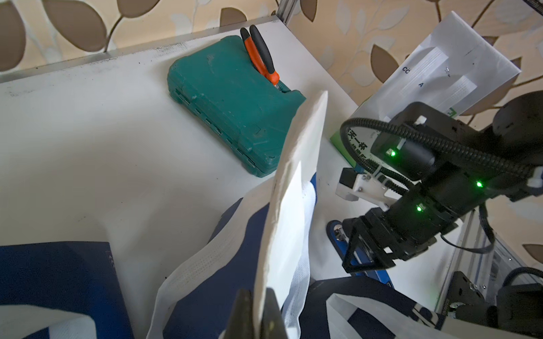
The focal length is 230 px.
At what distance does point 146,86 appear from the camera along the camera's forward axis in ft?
1.28

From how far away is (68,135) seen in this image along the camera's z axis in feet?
1.00

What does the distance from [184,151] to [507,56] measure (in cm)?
64.1

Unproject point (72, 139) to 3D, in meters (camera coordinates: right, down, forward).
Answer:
(-0.285, -0.040, 0.304)

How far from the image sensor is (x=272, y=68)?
430 mm

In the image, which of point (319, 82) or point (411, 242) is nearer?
point (411, 242)

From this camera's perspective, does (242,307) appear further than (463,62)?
No

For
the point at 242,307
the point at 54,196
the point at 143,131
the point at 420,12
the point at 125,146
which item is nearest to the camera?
the point at 242,307

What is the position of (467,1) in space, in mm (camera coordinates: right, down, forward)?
(385, -310, 478)

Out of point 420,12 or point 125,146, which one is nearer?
point 125,146

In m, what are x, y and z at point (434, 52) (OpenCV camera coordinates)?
(0.247, -0.168, 0.366)

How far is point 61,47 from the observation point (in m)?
0.35

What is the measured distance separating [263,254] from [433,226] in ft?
0.96

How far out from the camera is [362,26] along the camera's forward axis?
0.61 meters

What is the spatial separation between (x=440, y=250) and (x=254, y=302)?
57.8 cm

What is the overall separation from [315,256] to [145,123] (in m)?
0.35

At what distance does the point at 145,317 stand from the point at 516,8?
2.494ft

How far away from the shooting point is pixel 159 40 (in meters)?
0.46

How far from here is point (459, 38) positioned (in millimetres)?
344

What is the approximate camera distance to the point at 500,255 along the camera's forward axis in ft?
1.91

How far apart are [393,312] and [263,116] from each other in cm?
30.5

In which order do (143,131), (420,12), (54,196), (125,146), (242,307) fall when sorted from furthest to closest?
(420,12) → (143,131) → (125,146) → (54,196) → (242,307)

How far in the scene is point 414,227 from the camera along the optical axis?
30.6 cm
